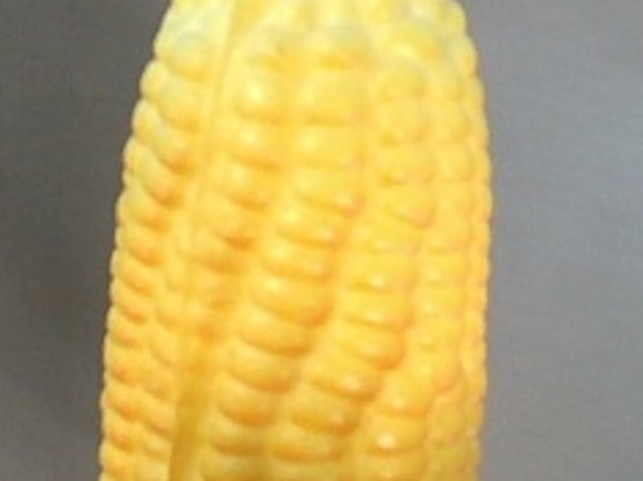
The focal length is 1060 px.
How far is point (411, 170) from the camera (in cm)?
11.2
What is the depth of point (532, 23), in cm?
31.0
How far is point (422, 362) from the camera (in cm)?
11.5
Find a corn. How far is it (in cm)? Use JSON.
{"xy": [291, 405], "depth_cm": 11.2}
